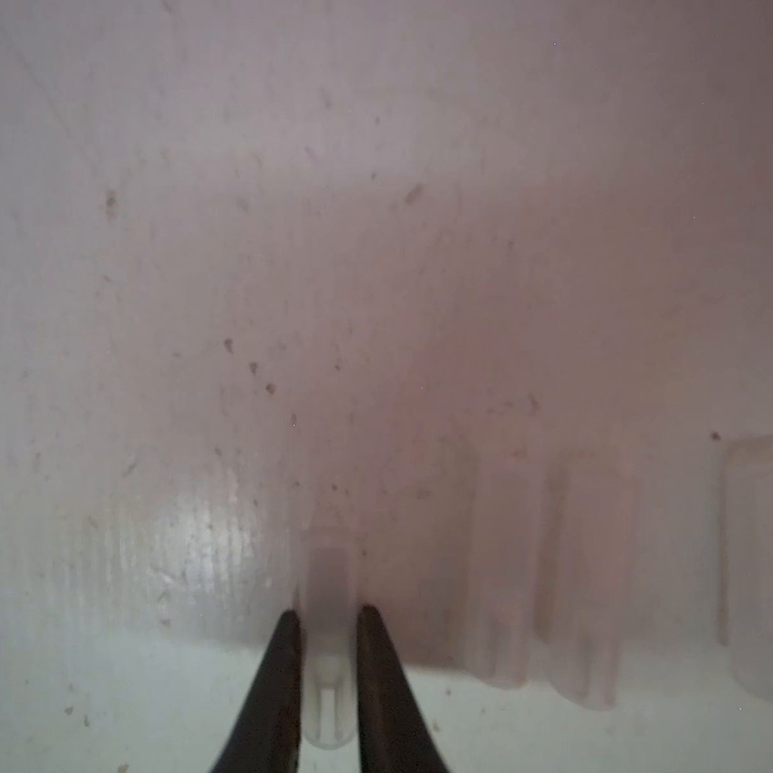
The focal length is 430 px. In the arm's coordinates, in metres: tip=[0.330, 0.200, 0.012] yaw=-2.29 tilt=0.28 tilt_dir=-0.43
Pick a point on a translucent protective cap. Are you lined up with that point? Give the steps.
Translucent protective cap: pixel (330, 587)
Going straight down, the gripper lands at: (336, 630)
Gap right in the image ≈ -0.002 m
Gap up in the image ≈ 0.010 m
Image right, in the arm's axes = (cos(yaw), sin(yaw)) = (cos(-2.29), sin(-2.29)) = (-0.659, -0.752)
Image up, in the arm's axes = (-sin(yaw), cos(yaw)) = (0.752, -0.659)
Move = gap right × image right + gap up × image up = -0.002 × (-0.659, -0.752) + 0.010 × (0.752, -0.659) = (0.009, -0.005) m
Goal = tip + move = (0.330, 0.200) + (0.009, -0.005) = (0.339, 0.195) m
Distance to move = √(0.009² + (-0.005)²) = 0.010 m
Lined up (within 0.02 m)? 0.010 < 0.02, so yes
